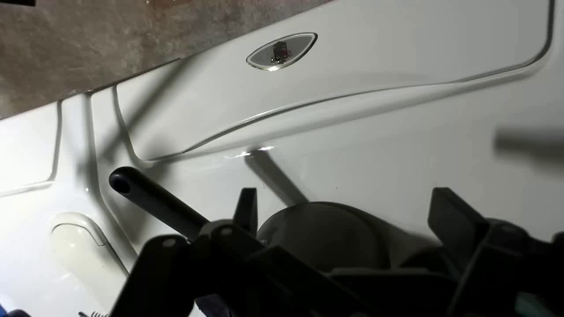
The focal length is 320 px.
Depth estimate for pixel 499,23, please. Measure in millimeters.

Depth: 287 mm.

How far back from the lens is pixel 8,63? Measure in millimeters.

The camera is 1690 mm from pixel 8,63.

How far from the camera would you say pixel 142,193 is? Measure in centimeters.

Pixel 142,193 sits about 30.4 cm away.

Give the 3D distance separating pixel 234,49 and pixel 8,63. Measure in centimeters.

Estimated: 191.7 cm.

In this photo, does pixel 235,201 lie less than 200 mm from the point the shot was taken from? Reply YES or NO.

NO

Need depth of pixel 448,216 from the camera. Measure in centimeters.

Estimated at 14.2 cm.

